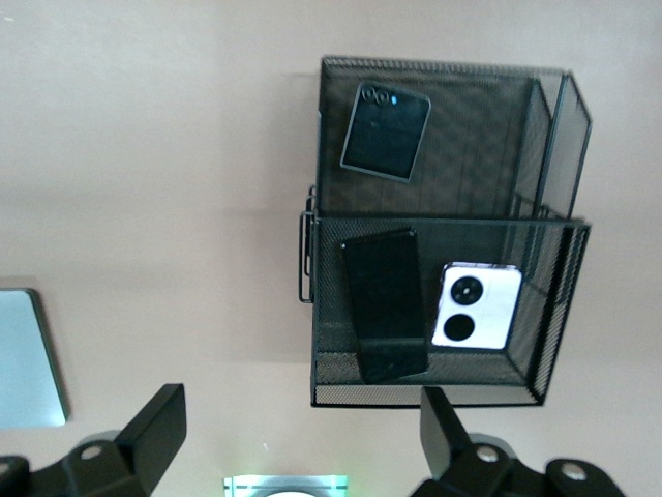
[INFO] pixel 399,375 z-depth: 411 mm
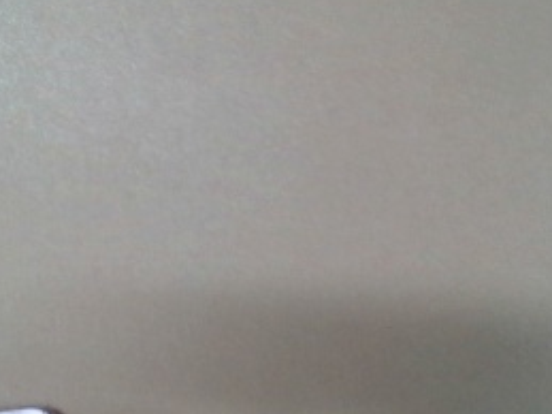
[INFO] pixel 269,265 z-depth: 227 mm
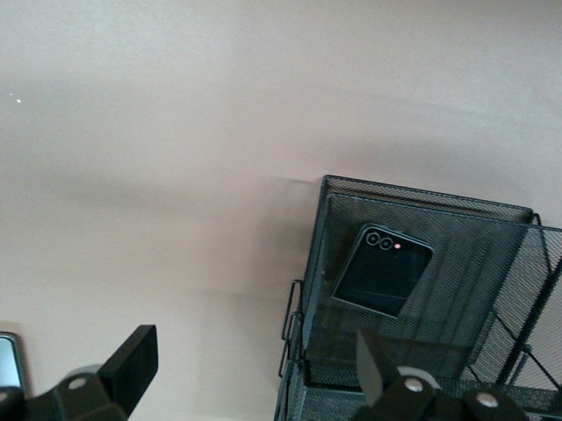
[INFO] pixel 539,156 z-depth: 364 mm
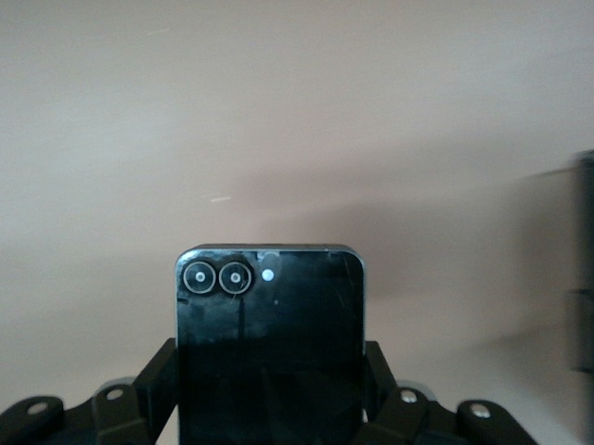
[INFO] pixel 115,252 z-depth: 305 mm
